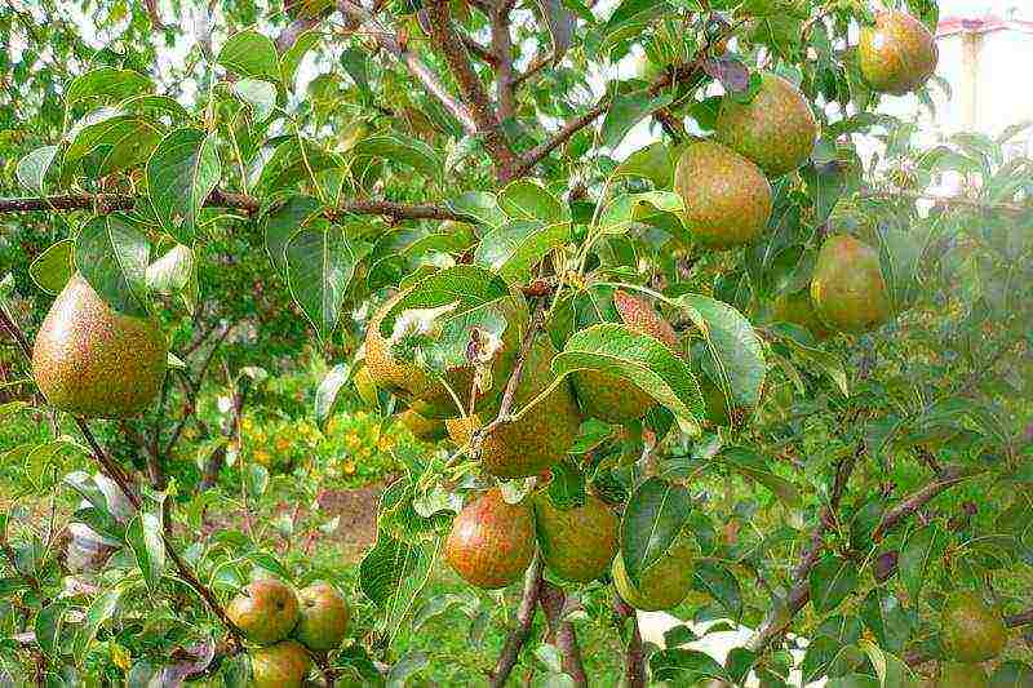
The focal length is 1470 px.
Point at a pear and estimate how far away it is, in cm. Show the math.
Location: (97, 356)
Opposite edges: (47, 314), (153, 400)
Size in pixels = sqrt((153 - 47)**2 + (400 - 314)**2) = 136 px
Physical size ~ 8.0 cm
Distance = focal length * physical size / size in pixels = 1470 * 8.0 / 136 = 86.5 cm
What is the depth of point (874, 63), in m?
1.02
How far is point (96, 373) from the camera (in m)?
0.86
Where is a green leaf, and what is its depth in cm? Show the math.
Location: (634, 365)
Opposite edges: (570, 338), (701, 396)
Size in pixels = sqrt((701 - 570)**2 + (396 - 338)**2) = 143 px
Physical size ~ 6.6 cm
Distance = focal length * physical size / size in pixels = 1470 * 6.6 / 143 = 67.8 cm
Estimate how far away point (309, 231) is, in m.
0.85
